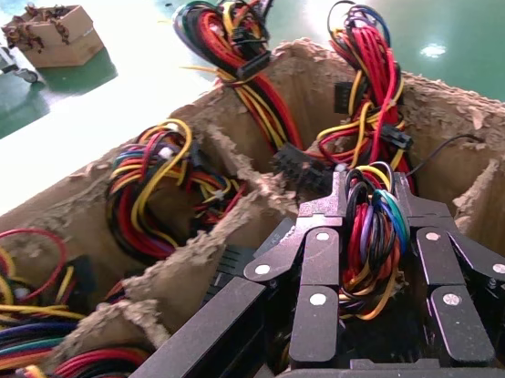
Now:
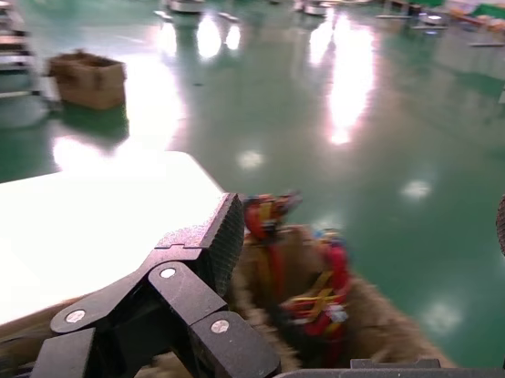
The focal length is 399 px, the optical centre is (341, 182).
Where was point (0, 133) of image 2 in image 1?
out of view
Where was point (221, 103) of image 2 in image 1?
hidden
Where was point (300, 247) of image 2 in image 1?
[309, 69]
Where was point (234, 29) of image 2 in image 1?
out of view
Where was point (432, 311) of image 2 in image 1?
hidden
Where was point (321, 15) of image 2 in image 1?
out of view
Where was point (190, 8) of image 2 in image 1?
out of view
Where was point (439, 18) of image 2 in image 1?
out of view
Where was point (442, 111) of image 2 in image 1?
out of view
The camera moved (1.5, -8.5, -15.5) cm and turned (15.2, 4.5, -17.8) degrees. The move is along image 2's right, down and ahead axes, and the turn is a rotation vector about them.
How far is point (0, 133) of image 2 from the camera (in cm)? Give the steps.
In image 1: out of view, so can't triangulate
Depth ≈ 222.0 cm
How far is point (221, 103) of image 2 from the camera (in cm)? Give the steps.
In image 1: hidden, so can't triangulate
Depth ≈ 306.4 cm
